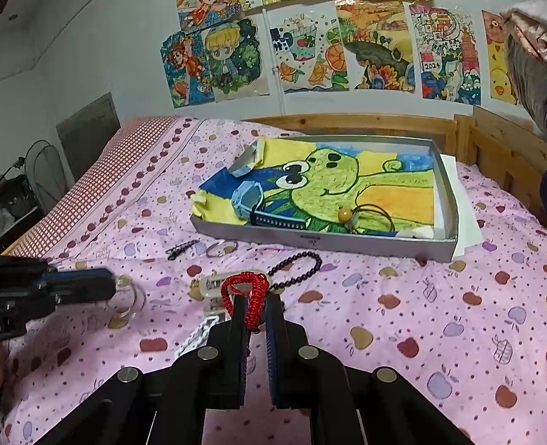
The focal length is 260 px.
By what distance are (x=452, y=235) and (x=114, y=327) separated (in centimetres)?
33.6

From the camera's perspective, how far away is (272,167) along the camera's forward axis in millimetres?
483

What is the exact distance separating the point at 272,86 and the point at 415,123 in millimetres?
566

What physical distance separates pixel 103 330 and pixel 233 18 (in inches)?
44.34

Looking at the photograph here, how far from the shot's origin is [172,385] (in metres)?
0.058

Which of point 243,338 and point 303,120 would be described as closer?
point 243,338

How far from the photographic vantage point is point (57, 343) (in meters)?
0.156

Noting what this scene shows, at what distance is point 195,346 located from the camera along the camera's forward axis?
161mm

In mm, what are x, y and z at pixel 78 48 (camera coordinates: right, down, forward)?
(-1256, -1205, 1046)

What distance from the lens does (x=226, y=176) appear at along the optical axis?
439 millimetres

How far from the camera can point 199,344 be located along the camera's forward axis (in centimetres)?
16.4

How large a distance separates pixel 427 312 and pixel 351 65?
0.915 m

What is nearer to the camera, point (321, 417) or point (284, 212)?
point (321, 417)

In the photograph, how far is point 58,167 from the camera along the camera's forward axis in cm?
162.1

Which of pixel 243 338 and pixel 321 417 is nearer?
pixel 321 417

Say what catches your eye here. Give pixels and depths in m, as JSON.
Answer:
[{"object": "bed", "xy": [459, 331], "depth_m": 0.149}, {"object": "grey tray", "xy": [447, 187], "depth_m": 0.283}]

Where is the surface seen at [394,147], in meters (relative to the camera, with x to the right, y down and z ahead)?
(0.217, -0.134, 0.410)

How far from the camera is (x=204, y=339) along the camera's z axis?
6.69 inches
